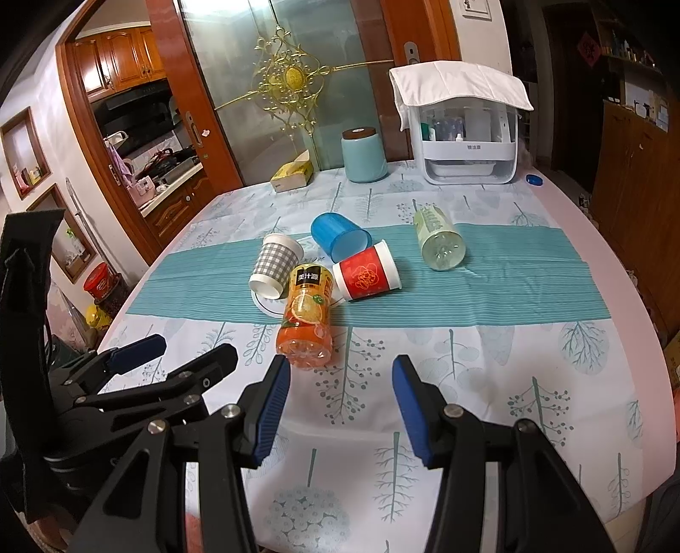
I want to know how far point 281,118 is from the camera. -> Roughly 68.4 centimetres.
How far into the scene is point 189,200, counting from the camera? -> I'd estimate 152.2 centimetres.
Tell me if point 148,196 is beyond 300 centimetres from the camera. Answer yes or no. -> no
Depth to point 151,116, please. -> The camera is 141.3 centimetres from point 151,116.
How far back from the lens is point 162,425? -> Roughly 6.5 centimetres from the viewpoint.
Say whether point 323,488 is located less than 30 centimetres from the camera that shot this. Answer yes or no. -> yes
